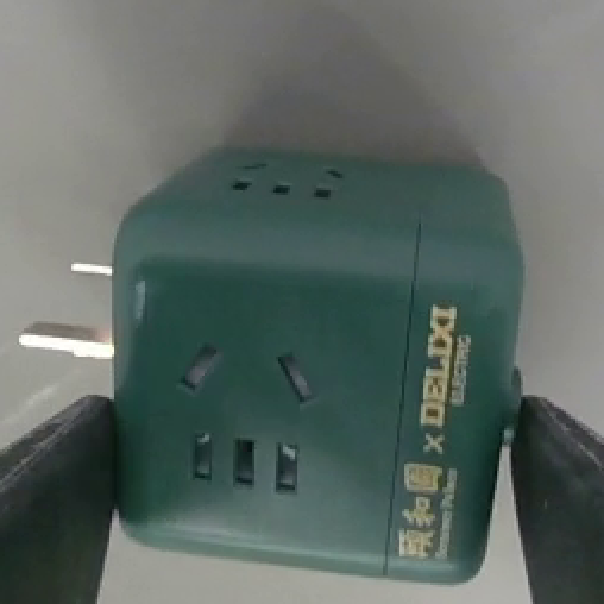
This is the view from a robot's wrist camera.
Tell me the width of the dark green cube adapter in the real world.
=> 6 centimetres
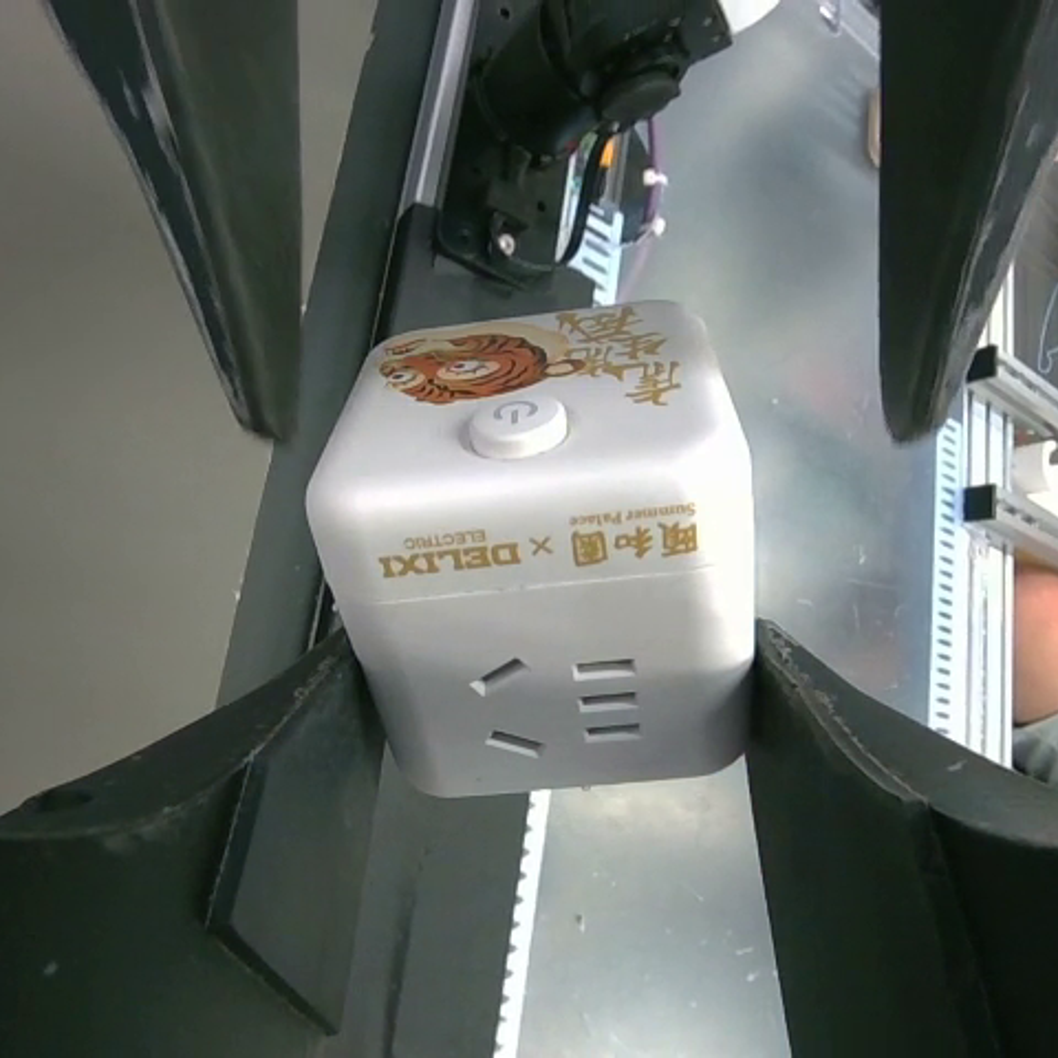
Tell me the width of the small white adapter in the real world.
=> 5 centimetres
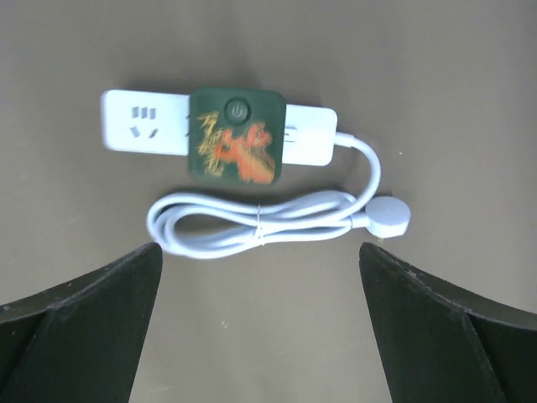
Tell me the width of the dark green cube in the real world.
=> 6 centimetres
